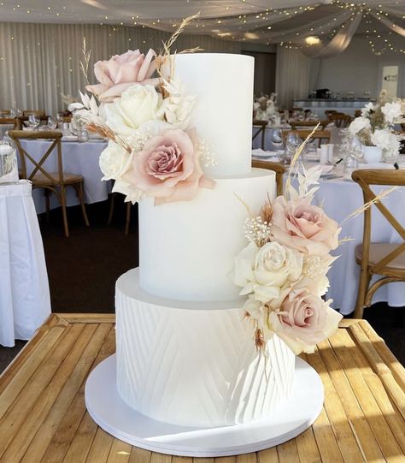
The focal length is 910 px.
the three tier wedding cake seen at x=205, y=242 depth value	1.3m
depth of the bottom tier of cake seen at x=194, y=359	1.3m
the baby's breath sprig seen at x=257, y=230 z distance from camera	1.2m
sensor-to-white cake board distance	1.2m
